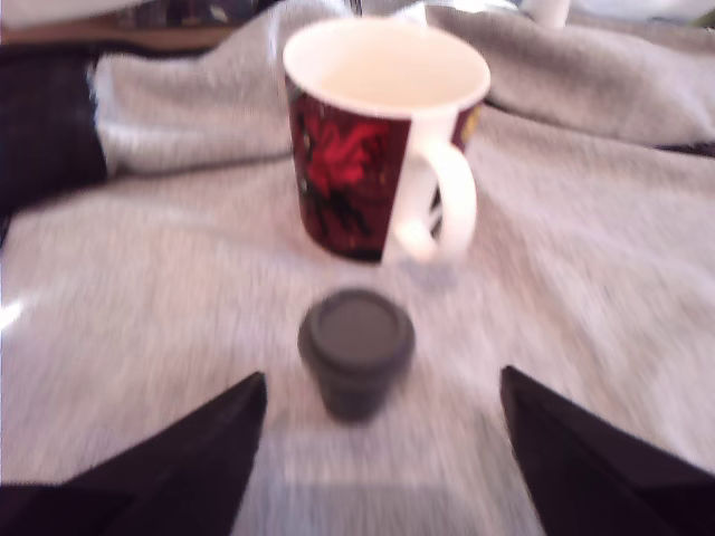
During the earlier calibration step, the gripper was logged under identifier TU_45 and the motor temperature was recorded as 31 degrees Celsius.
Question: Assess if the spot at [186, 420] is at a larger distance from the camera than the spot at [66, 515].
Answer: Yes.

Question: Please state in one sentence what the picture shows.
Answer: The picture shows a dark red and white mug and a small dark object with a round top on a light grey cloth, with two dark gripper fingers at the lower edge.

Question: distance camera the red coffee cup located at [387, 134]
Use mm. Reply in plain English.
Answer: I'd say 155 millimeters.

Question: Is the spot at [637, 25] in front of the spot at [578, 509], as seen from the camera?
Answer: No.

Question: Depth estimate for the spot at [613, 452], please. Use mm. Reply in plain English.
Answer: 86 millimeters from the camera.

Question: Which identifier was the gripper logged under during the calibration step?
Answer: TU_45

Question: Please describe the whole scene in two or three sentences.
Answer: A mug with a dark red pattern and a white handle stands on a rumpled light grey cloth. In front of it is a small dark grey object with a round, flat top that narrows towards its base. Two dark gripper fingers extend into view from the lower left and lower right, and the image is somewhat blurry.

